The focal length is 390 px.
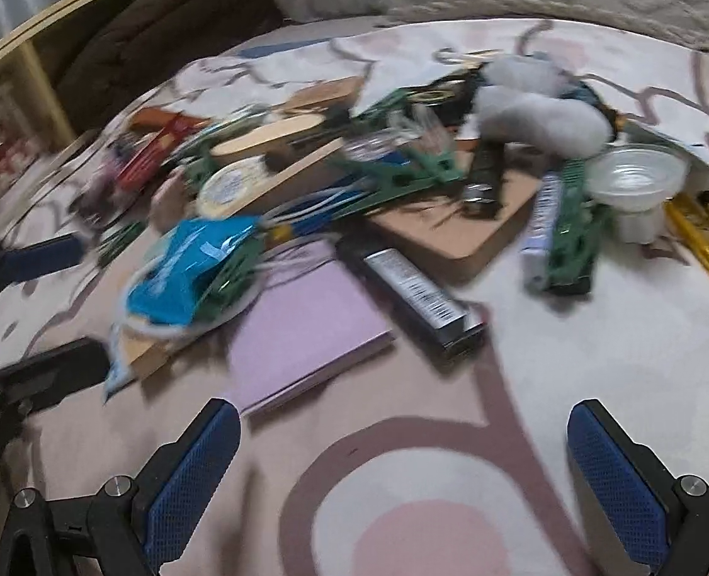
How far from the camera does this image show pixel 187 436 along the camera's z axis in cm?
9.0

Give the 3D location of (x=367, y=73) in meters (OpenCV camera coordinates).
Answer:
(0.008, -0.233, 0.378)

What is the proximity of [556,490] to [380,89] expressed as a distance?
361 millimetres

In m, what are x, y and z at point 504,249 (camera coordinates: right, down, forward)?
(0.067, -0.018, 0.167)

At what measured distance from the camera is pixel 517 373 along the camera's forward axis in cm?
12.6

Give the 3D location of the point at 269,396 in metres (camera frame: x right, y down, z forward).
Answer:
(-0.032, 0.040, 0.138)

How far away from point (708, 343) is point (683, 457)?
2.00 inches

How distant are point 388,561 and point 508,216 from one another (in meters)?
0.14

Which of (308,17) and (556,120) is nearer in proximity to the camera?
(556,120)

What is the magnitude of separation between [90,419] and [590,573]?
22.7 cm

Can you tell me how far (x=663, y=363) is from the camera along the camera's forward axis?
0.11m

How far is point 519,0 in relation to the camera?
0.49 m

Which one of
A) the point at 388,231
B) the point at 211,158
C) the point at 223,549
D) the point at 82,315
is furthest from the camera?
the point at 211,158

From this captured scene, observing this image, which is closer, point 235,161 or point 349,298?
point 349,298

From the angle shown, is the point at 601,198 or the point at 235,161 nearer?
the point at 601,198

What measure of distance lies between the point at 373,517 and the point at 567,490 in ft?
0.20

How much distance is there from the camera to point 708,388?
9.3 centimetres

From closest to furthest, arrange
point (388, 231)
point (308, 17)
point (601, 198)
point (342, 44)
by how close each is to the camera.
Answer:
1. point (601, 198)
2. point (388, 231)
3. point (342, 44)
4. point (308, 17)

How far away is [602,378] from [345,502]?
9.8cm

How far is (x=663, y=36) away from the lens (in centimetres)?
39.1

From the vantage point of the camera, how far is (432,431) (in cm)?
12.2

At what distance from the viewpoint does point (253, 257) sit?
0.595ft

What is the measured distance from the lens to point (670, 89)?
22.4 cm
